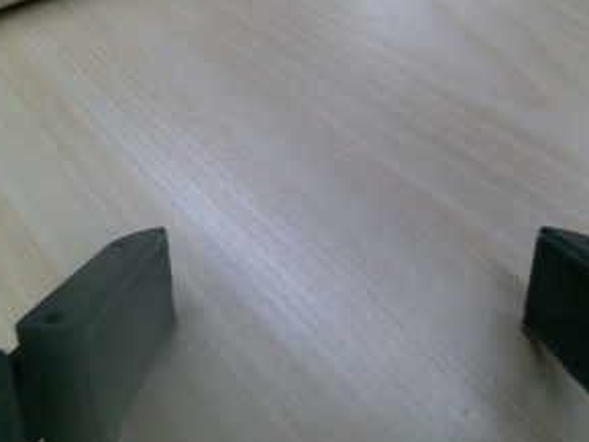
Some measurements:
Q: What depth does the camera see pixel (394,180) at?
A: 0.121 m
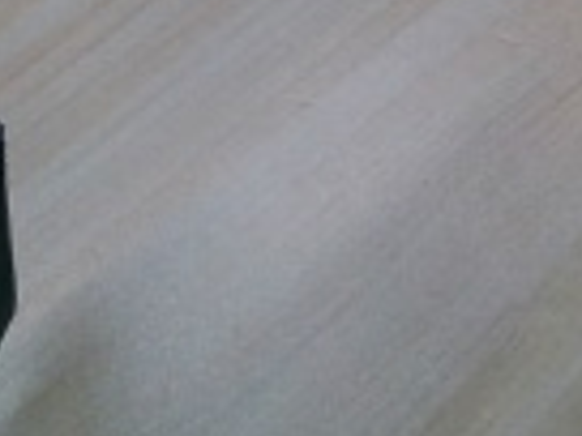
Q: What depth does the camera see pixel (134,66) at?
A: 0.141 m
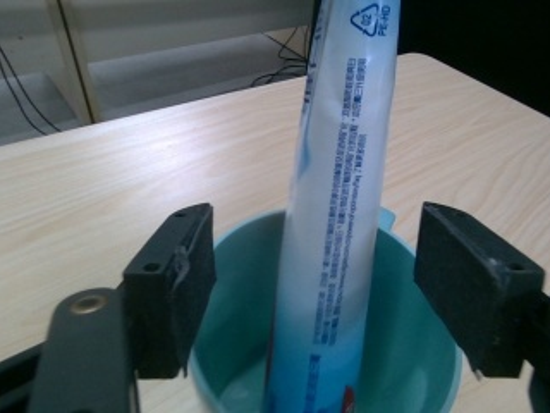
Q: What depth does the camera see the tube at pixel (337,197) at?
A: 0.108 m
